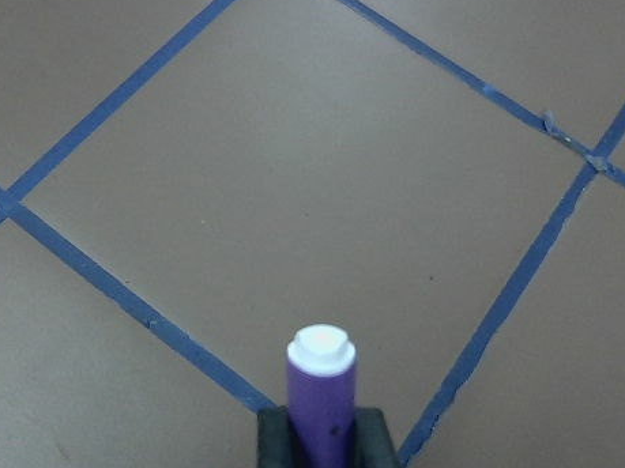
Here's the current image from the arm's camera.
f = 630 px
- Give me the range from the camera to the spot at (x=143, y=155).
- 35.1 centimeters.
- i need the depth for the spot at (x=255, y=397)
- 31.2 centimeters.
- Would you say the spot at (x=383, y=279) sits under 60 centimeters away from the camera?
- Yep.
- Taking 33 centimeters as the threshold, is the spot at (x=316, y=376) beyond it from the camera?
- Nope.
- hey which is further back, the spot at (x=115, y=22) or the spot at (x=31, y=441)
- The spot at (x=115, y=22).
